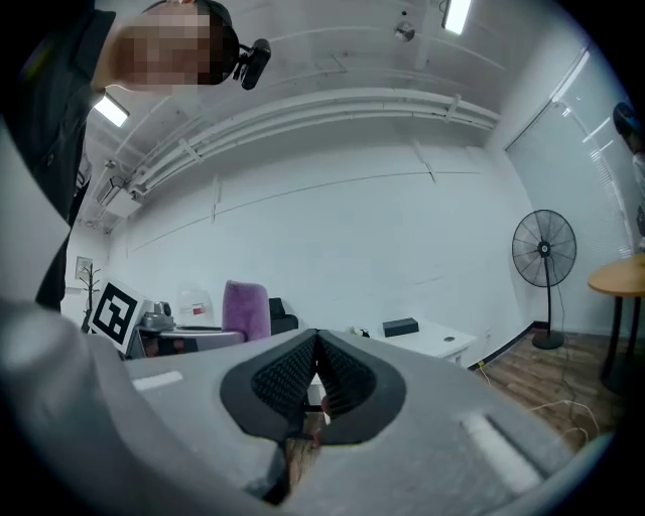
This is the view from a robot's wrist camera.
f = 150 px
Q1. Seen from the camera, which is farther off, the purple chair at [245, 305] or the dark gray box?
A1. Probably the dark gray box.

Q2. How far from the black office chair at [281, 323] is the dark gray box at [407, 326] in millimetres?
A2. Around 944 millimeters, point to point.

